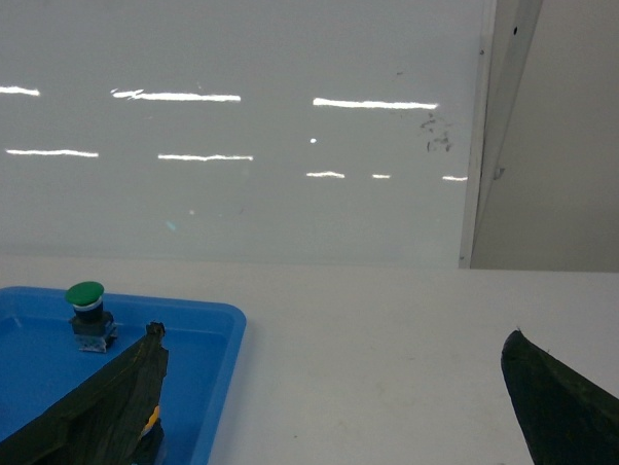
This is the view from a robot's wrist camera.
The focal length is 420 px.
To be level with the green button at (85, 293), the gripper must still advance 27.2 cm.
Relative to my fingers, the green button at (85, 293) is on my left.
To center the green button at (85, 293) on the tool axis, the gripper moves 23.1 cm to the left and 17.6 cm down.
